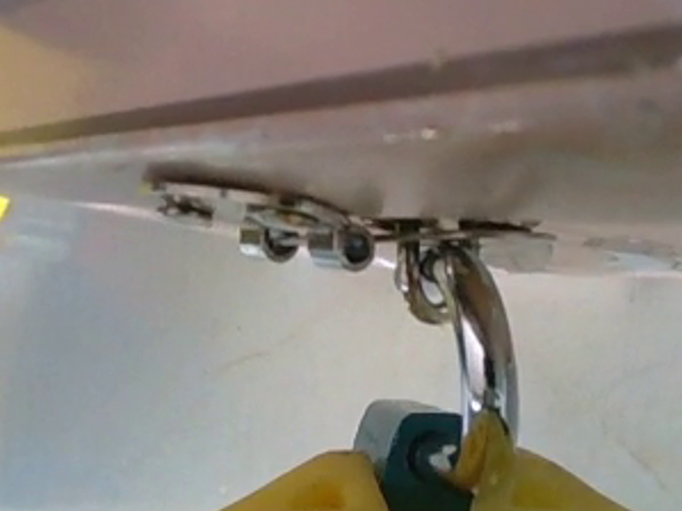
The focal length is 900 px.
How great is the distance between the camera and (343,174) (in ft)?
0.224

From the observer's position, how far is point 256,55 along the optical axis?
6.3cm

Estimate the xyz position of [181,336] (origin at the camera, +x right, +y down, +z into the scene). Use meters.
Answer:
(-0.040, 0.020, 0.236)

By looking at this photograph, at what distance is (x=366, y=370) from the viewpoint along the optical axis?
0.173 meters

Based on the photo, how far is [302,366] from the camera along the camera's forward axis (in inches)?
7.49

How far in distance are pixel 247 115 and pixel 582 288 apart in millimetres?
83

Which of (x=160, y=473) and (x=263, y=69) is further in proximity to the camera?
(x=160, y=473)

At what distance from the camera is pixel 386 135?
55 millimetres

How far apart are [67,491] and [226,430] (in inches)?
3.68

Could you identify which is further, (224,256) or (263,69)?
(224,256)

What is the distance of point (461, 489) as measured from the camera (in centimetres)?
8.9

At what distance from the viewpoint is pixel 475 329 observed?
89 mm

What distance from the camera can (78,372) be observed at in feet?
0.944

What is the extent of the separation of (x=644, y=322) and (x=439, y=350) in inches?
1.67

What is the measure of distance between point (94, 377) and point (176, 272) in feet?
0.177

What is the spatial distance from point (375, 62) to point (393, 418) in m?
0.053

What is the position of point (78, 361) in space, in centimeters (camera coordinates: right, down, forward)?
(-8.1, 3.2, 29.0)

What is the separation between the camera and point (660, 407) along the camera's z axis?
0.120 metres

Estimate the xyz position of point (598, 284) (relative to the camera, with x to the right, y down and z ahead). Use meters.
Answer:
(0.038, 0.004, 0.131)

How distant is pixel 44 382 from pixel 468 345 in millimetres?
249
